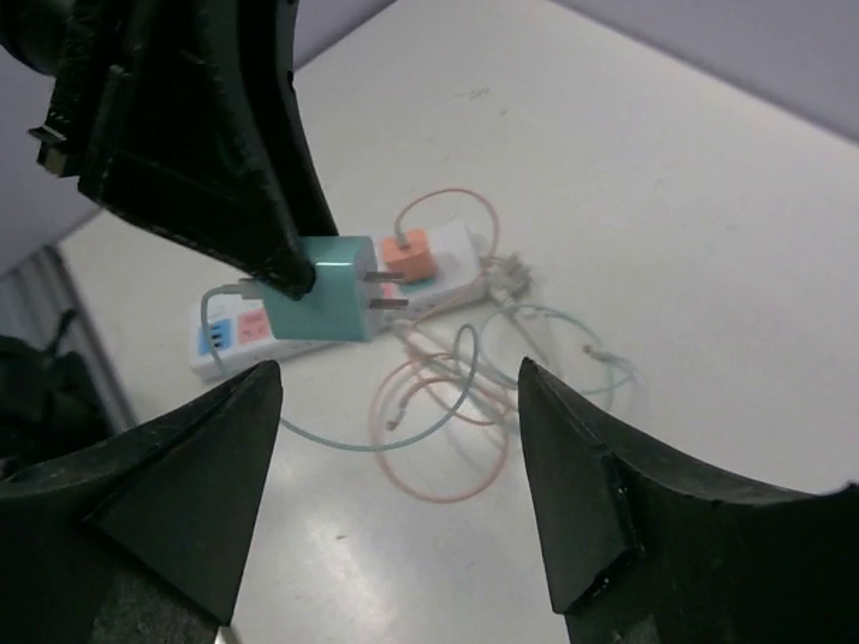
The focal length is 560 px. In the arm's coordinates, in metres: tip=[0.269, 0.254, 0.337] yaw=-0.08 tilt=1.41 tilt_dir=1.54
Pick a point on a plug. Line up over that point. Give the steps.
Plug: pixel (344, 306)
Spot straight below the gripper: (523, 538)
Offset right in the image ≈ -0.034 m
Offset up in the image ≈ 0.046 m
Image right, in the arm's axes = (cos(yaw), sin(yaw)) = (cos(-0.08), sin(-0.08)) = (0.997, -0.080)
Image up, in the arm's axes = (-sin(yaw), cos(yaw)) = (0.080, 0.997)
Move = offset right × image right + offset up × image up = -0.034 × (0.997, -0.080) + 0.046 × (0.080, 0.997) = (-0.030, 0.049) m
New position = tip + move = (0.269, 0.254) + (-0.030, 0.049) = (0.239, 0.303) m
Length of the move = √((-0.030)² + 0.049²) = 0.057 m
Lined up to begin with (within 0.02 m)? 0.057 ≥ 0.02, so no
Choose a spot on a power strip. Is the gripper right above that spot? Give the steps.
Power strip: pixel (238, 322)
Spot straight below the gripper: (523, 538)
Offset right in the image ≈ -0.258 m
Offset up in the image ≈ 0.201 m
Image right, in the arm's axes = (cos(yaw), sin(yaw)) = (cos(-0.08), sin(-0.08)) = (0.997, -0.080)
Image up, in the arm's axes = (-sin(yaw), cos(yaw)) = (0.080, 0.997)
Move = offset right × image right + offset up × image up = -0.258 × (0.997, -0.080) + 0.201 × (0.080, 0.997) = (-0.241, 0.221) m
New position = tip + move = (0.269, 0.254) + (-0.241, 0.221) = (0.028, 0.475) m
Length of the move = √((-0.241)² + 0.221²) = 0.327 m
Lined up (within 0.02 m)? 0.327 ≥ 0.02, so no
